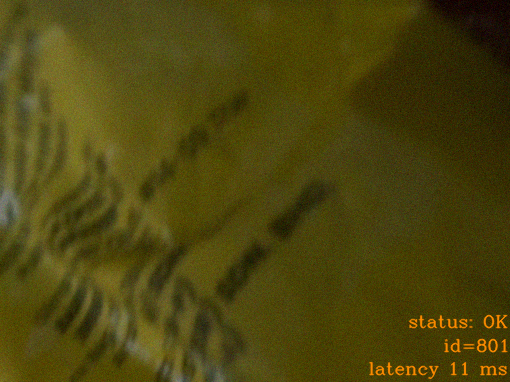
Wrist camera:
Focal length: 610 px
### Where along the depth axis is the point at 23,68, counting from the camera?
I'd say 82 millimetres.

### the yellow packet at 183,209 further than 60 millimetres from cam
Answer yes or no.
yes

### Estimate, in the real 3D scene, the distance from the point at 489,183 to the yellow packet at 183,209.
About 34 millimetres, straight-line.

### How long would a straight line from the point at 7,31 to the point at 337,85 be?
Roughly 46 millimetres in a straight line.

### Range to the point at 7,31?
83 millimetres or so.

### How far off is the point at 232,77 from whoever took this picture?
78 millimetres from the camera.

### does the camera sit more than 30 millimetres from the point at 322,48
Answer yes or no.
yes

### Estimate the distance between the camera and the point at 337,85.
Roughly 76 millimetres from the viewpoint.

